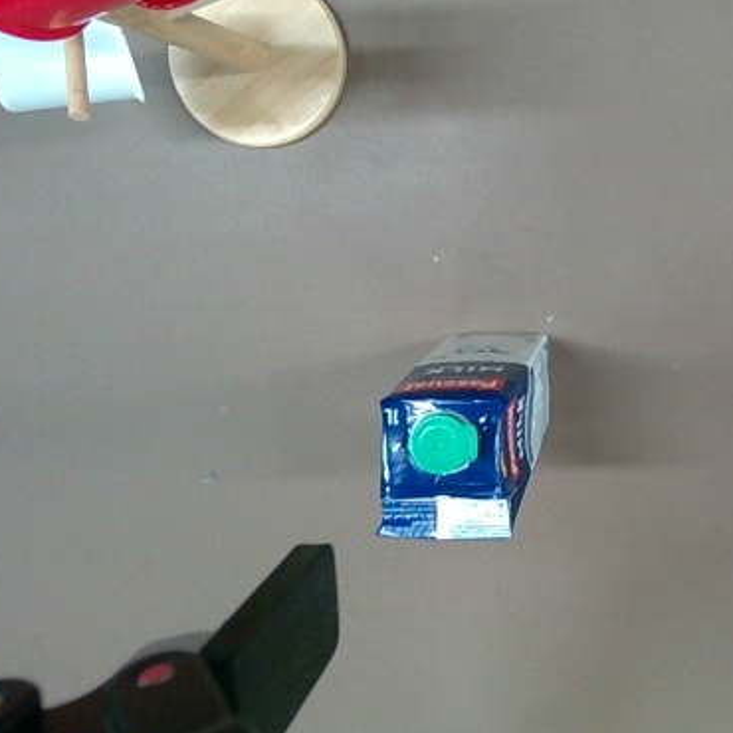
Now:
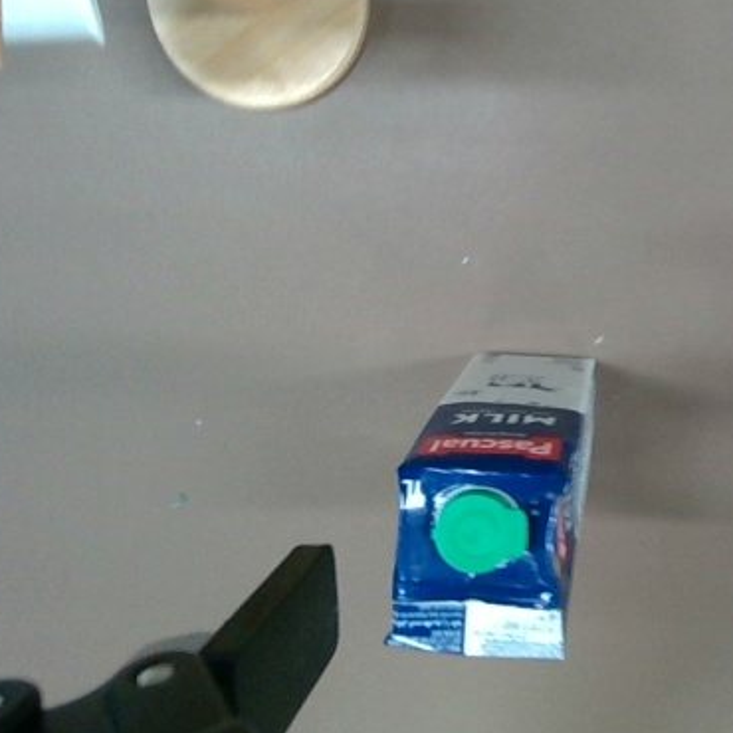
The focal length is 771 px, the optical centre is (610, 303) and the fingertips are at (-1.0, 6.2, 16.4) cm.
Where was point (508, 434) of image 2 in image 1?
[465, 377]
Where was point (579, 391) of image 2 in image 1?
[530, 353]
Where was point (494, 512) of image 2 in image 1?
[453, 428]
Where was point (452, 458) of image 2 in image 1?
[422, 393]
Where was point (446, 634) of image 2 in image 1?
[422, 524]
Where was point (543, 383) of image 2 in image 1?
[500, 349]
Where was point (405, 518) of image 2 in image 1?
[387, 435]
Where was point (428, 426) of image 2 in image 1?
[406, 378]
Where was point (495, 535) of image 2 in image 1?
[455, 445]
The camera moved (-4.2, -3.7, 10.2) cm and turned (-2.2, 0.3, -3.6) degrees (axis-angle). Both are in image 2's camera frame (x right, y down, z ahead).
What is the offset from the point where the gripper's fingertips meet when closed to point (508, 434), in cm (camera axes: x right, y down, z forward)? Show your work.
Same point in image 1: (465, 377)
Lens distortion: small
Without the rotation = (465, 377) rotated by (2.2, -0.3, 3.6) degrees = (458, 338)
Disparity in y = 338 - 434 = -96 px
Pixels from centre = 338 - 303 = 35 px
Depth = (focal length * move down - pixels from centre * move ahead) / disparity = (771 * (-3.7) - 35 * 10.2) / (-96) = (-2852.7 - 357) / (-96) = -3209.7 / (-96) = 33.4 cm
Right of the camera = (x - centre x) * depth / focal length = (508 - 610) * 33.4 / 771 = -4.4 cm
Down from the camera = (y - centre y) * depth / focal length = (434 - 303) * 33.4 / 771 = 5.7 cm
Offset = (right, down, depth) - fingertips = (-4.4, 5.7, 33.4) - (-1.0, 6.2, 16.4) = (-3.4, -0.5, 17.0) cm
Is that point where the fingertips would close? no
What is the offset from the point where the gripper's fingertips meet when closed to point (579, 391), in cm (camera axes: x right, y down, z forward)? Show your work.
Same point in image 1: (530, 353)
Lens distortion: small
Without the rotation = (530, 353) rotated by (2.2, -0.3, 3.6) degrees = (524, 318)
Disparity in y = 318 - 391 = -73 px
Pixels from centre = 318 - 303 = 15 px
Depth = (focal length * move down - pixels from centre * move ahead) / disparity = (771 * (-3.7) - 15 * 10.2) / (-73) = (-2852.7 - 153) / (-73) = -3005.7 / (-73) = 41.2 cm
Right of the camera = (x - centre x) * depth / focal length = (579 - 610) * 41.2 / 771 = -1.7 cm
Down from the camera = (y - centre y) * depth / focal length = (391 - 303) * 41.2 / 771 = 4.7 cm
Offset = (right, down, depth) - fingertips = (-1.7, 4.7, 41.2) - (-1.0, 6.2, 16.4) = (-0.7, -1.5, 24.8) cm
Is that point where the fingertips would close? no
